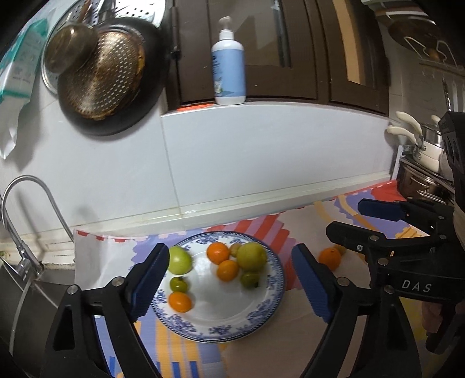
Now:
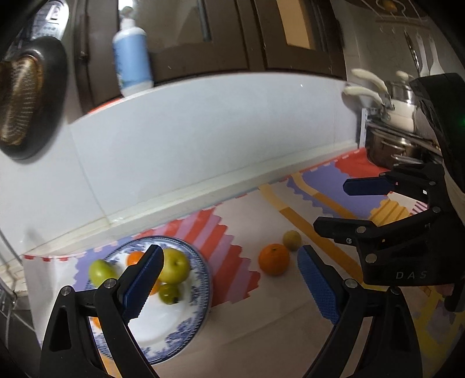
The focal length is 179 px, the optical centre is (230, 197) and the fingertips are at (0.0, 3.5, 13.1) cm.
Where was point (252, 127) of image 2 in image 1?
[316, 152]
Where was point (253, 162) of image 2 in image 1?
[311, 181]
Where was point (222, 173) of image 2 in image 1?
[288, 187]
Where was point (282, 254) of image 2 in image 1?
[337, 256]
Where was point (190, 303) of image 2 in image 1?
[267, 287]
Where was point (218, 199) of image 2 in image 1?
[282, 208]
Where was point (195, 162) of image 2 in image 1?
[270, 174]
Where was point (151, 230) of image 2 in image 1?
[222, 225]
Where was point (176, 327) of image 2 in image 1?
[256, 307]
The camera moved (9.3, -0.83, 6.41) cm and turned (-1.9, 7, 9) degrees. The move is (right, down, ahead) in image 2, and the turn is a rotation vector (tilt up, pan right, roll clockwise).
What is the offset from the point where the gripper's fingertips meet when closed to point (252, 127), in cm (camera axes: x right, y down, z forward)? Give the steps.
In image 1: (316, 152)
Lens distortion: too large to triangulate
Depth ≈ 32.0 cm
Right of the camera ≈ 4.2 cm
Down from the camera ≈ -13.4 cm
From the fingertips = (right, down, depth) - fingertips = (4.2, -13.4, 32.0) - (0.0, 3.5, 13.1) = (4.2, -16.9, 18.9) cm
Between the fingers? no
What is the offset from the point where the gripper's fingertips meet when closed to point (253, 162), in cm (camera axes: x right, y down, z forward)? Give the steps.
In image 1: (311, 181)
Lens distortion: too large to triangulate
Depth ≈ 35.8 cm
Right of the camera ≈ 4.6 cm
Down from the camera ≈ -7.2 cm
From the fingertips = (right, down, depth) - fingertips = (4.6, -7.2, 35.8) - (0.0, 3.5, 13.1) = (4.6, -10.7, 22.7) cm
Between the fingers? no
